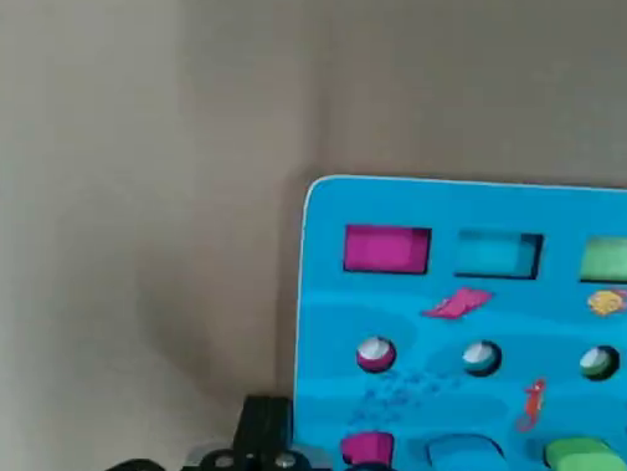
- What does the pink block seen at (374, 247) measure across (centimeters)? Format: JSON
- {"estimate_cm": 1.3}
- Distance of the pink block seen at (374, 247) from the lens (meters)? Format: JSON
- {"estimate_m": 0.136}
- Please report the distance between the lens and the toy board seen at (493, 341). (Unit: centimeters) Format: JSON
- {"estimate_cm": 14.2}
